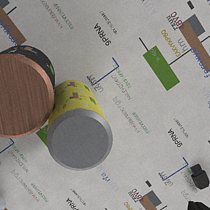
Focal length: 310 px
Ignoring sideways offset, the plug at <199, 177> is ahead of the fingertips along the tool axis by 23.3 centimeters.
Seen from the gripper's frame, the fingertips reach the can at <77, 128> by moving 0.8 centimeters right, 0.0 centimeters up and 10.6 centimeters forward.
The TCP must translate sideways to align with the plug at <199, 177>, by 17.4 centimeters right.
